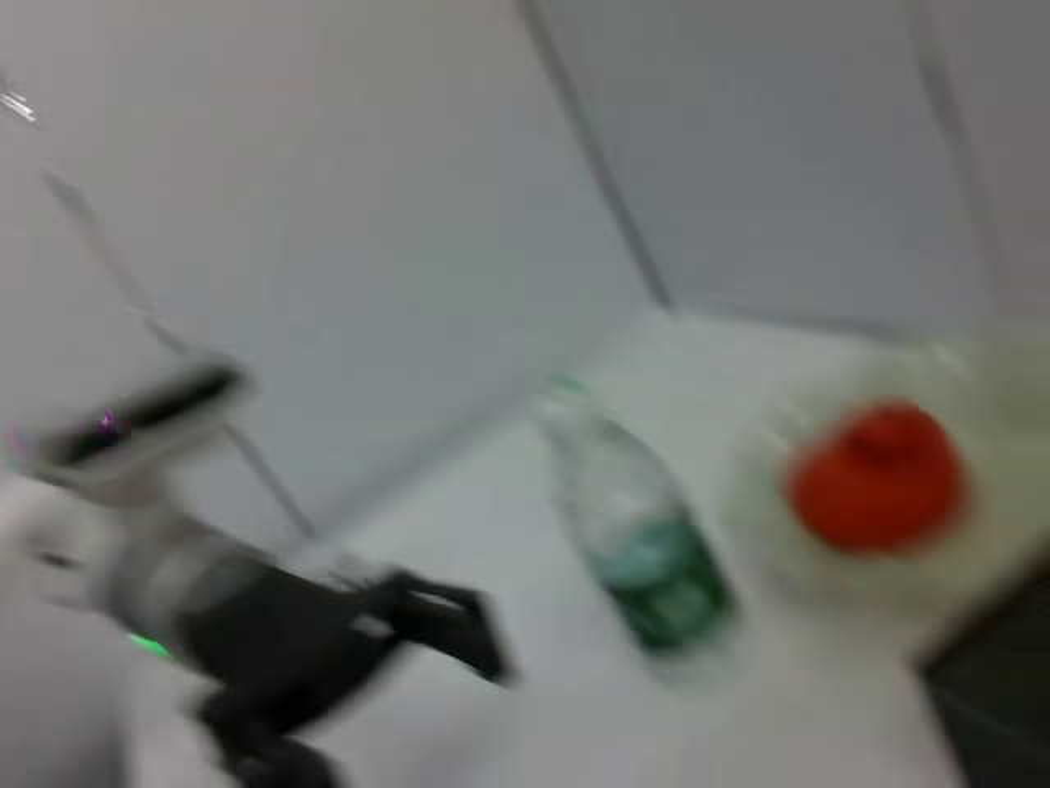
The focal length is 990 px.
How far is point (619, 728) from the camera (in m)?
0.517
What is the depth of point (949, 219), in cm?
62.5
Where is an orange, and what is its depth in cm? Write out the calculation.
Pixel: (878, 476)
Edge pixels: (811, 531), (948, 438)
Size in the image = sqrt((948 - 811)^2 + (531 - 438)^2) = 166 px
Physical size: about 8.8 cm
Distance from the camera = focal length * physical size / size in the image = 990 * 8.8 / 166 = 52.5 cm
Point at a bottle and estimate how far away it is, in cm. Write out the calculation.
Pixel: (640, 544)
Edge pixels: (576, 545), (677, 486)
Size in the image = sqrt((677 - 576)^2 + (545 - 486)^2) = 117 px
Physical size: about 5.7 cm
Distance from the camera = focal length * physical size / size in the image = 990 * 5.7 / 117 = 48.2 cm
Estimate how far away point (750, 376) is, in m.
0.778
